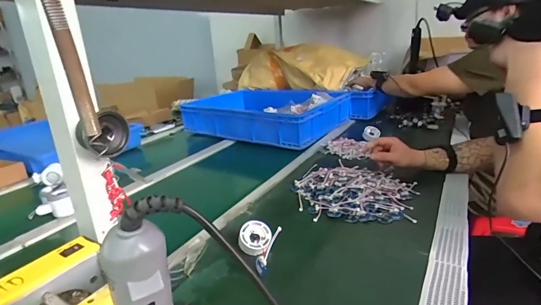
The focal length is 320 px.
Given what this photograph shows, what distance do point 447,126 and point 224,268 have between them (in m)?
1.11

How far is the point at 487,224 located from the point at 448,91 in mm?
481

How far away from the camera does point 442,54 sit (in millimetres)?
1670

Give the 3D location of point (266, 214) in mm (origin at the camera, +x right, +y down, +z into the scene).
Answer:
(-7, 130, 675)

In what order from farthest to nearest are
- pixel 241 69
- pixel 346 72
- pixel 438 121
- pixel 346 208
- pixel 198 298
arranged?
pixel 241 69, pixel 346 72, pixel 438 121, pixel 346 208, pixel 198 298

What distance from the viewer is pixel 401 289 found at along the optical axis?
48.9 cm

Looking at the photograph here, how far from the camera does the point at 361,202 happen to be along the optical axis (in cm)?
67.6

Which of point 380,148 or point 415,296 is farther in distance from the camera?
point 380,148

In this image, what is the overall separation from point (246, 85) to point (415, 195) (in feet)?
3.75

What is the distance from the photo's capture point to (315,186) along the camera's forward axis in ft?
2.49

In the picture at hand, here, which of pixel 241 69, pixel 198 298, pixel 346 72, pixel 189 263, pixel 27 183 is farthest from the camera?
pixel 241 69

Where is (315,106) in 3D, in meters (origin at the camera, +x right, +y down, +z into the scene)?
(0.153, -0.159, 1.104)

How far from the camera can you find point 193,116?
1.31 m

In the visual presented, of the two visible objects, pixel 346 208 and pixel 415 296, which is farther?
pixel 346 208

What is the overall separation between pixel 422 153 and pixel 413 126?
20.94 inches

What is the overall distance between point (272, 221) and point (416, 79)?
830 millimetres

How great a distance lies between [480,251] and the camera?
0.77 m

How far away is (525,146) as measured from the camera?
44.2 cm

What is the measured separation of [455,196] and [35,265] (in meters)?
0.78

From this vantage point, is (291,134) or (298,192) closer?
(298,192)

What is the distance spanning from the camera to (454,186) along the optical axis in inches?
31.24

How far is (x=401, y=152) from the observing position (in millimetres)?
793

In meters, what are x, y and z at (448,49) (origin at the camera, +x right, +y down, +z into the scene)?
(0.894, -0.516, 1.621)
